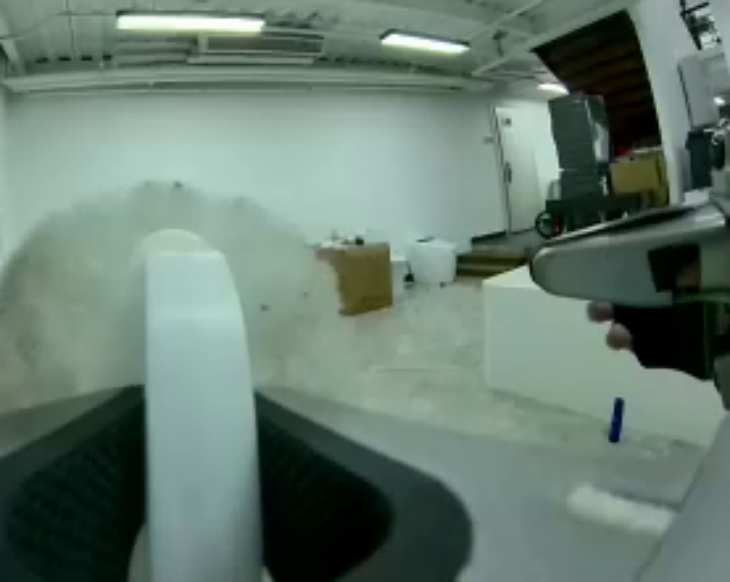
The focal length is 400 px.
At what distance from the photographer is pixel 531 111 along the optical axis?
6.70 meters

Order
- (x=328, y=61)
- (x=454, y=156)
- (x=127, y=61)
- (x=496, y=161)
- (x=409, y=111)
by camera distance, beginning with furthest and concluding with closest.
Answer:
(x=496, y=161) > (x=454, y=156) > (x=409, y=111) > (x=328, y=61) > (x=127, y=61)

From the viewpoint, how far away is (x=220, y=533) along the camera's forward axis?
0.261 feet

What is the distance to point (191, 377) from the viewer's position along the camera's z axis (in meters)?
0.08

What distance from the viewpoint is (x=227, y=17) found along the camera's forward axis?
91.28 inches

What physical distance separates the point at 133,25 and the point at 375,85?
3.26 metres

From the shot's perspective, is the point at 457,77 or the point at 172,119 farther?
the point at 457,77

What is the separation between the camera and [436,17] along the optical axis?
11.206 feet

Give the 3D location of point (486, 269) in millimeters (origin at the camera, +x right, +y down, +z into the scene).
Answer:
(1506, -233, 5370)

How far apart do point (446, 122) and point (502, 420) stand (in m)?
4.63

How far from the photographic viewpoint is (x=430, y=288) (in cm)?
492.6

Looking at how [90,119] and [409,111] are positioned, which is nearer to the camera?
[90,119]

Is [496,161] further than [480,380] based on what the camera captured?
Yes

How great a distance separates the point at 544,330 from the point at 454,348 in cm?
95.8

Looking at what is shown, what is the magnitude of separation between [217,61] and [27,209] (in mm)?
2279

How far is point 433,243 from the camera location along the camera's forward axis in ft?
16.85

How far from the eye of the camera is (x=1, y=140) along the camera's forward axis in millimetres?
2112

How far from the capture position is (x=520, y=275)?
2364 millimetres

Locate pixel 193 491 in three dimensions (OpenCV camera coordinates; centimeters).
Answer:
(-3.2, 4.4, 7.9)

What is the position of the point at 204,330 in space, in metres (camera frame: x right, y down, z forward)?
(-0.034, 0.010, 0.086)

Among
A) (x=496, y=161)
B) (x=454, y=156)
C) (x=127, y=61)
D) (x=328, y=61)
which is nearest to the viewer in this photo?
(x=127, y=61)

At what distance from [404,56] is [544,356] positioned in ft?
12.92

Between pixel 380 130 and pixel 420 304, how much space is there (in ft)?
7.13
